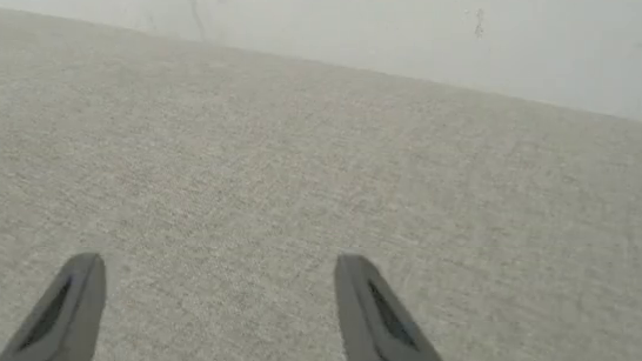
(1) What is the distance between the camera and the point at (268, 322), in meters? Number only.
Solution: 0.142
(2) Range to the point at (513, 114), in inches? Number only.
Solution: 10.7
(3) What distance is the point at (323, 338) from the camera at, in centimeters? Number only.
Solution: 13.9
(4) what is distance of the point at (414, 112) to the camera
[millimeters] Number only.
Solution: 267
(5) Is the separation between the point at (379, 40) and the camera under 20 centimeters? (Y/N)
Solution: N
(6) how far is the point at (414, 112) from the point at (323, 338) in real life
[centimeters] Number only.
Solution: 15.1
